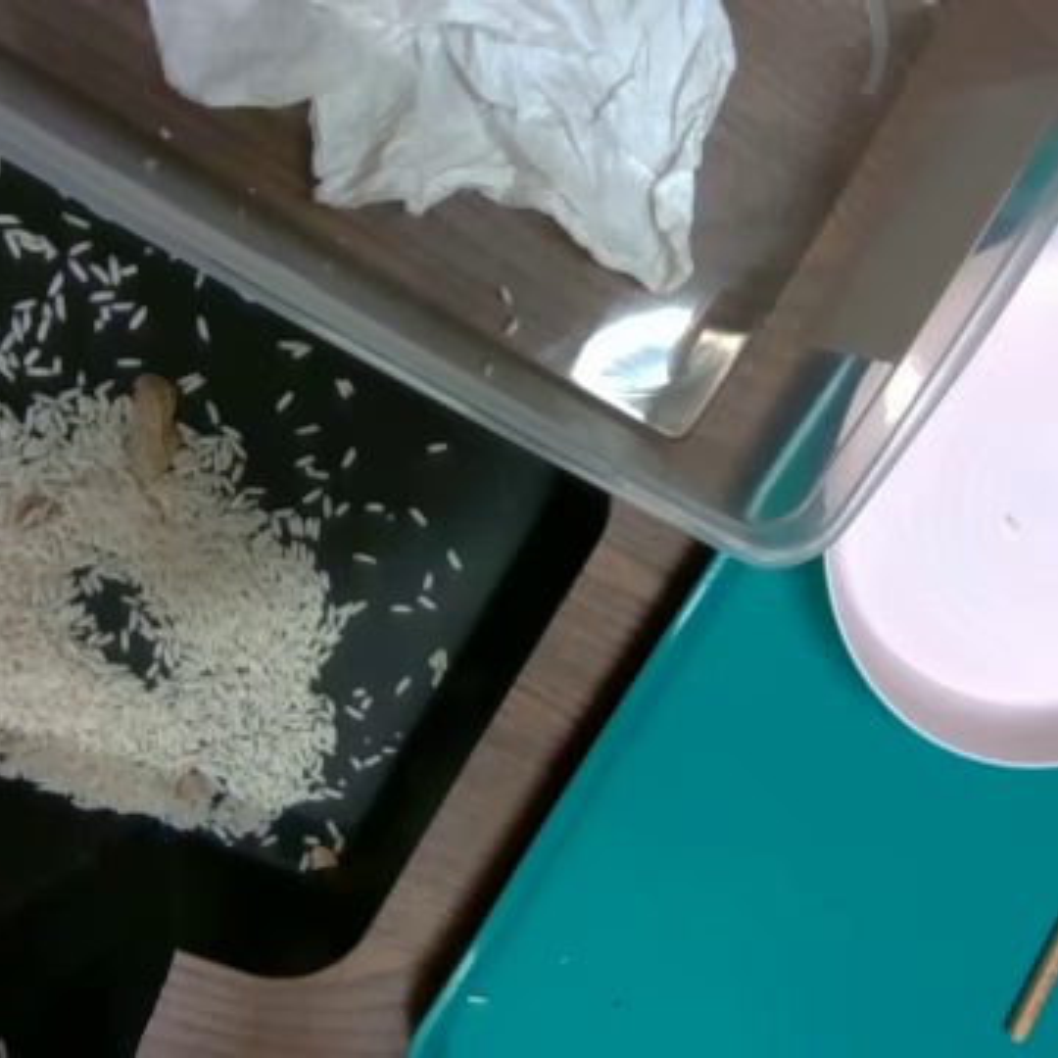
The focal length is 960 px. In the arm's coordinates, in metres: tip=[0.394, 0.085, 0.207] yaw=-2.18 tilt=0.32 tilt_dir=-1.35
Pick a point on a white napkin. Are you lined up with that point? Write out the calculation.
White napkin: at (533, 101)
Going straight down, the gripper lands at: (487, 495)
Error right in the picture ≈ 0.014 m
Error up in the picture ≈ 0.112 m
Picture right, in the arm's axes = (cos(yaw), sin(yaw)) = (cos(-2.18), sin(-2.18)) = (-0.572, -0.820)
Picture up, in the arm's axes = (-sin(yaw), cos(yaw)) = (0.820, -0.572)
Move = error right · picture right + error up · picture up = 0.014 · (-0.572, -0.820) + 0.112 · (0.820, -0.572) = (0.084, -0.076) m
Goal = tip + move = (0.394, 0.085) + (0.084, -0.076) = (0.478, 0.009) m
Length of the move = √(0.084² + (-0.076)²) = 0.113 m
Lined up (within 0.02 m)? 0.113 ≥ 0.02, so no
